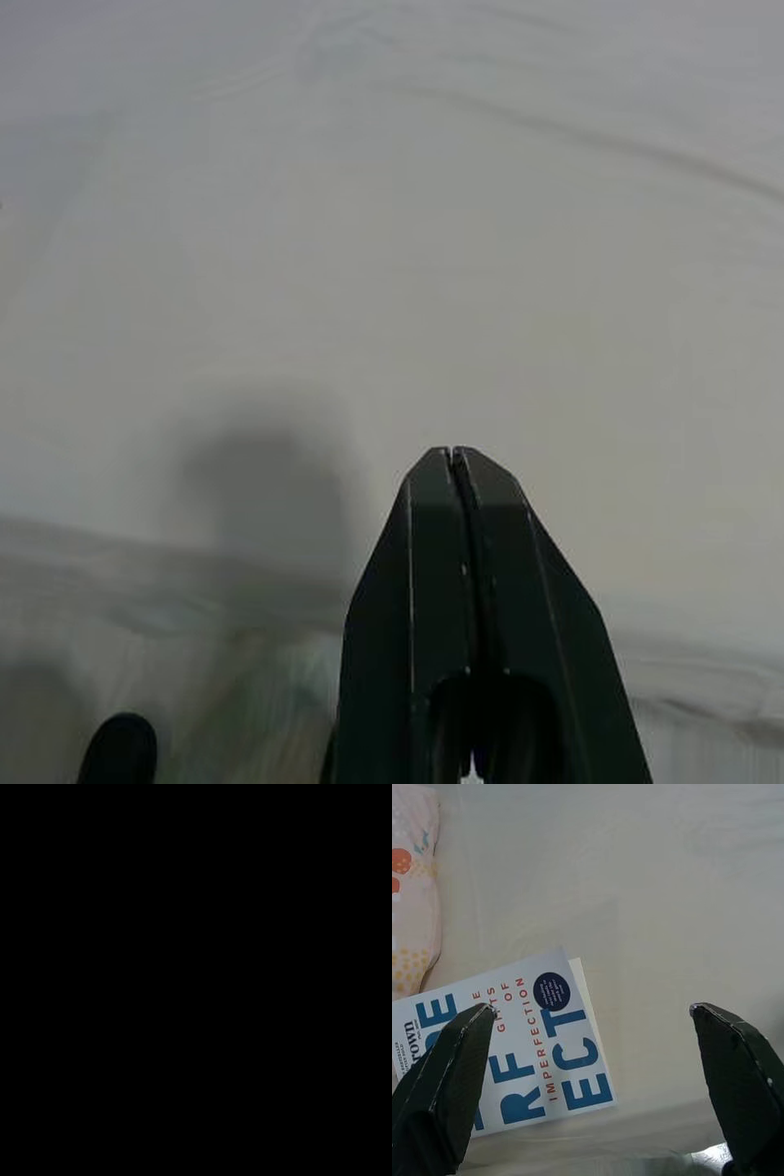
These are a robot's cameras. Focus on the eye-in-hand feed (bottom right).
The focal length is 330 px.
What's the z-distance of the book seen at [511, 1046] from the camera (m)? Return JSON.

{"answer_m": 0.301}

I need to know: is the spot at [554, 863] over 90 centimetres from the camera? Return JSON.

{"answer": false}

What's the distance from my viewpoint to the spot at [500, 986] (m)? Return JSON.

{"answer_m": 0.302}

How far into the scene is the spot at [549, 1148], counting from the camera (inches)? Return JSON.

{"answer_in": 12.3}

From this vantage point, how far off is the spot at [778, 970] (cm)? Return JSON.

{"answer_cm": 31.6}

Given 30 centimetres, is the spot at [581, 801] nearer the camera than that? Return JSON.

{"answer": false}

